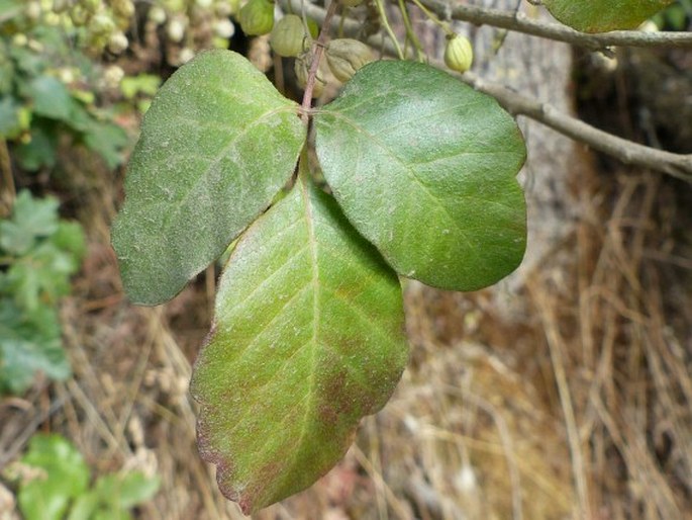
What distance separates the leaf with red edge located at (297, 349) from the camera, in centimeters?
15.8 centimeters

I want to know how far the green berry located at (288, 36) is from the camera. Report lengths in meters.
0.180 meters

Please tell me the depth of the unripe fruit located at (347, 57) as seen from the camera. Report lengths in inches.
7.0 inches

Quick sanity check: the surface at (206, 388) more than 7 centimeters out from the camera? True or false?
true

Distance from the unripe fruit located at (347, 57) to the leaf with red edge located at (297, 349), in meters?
0.051 meters

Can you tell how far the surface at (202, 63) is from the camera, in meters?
0.157 meters

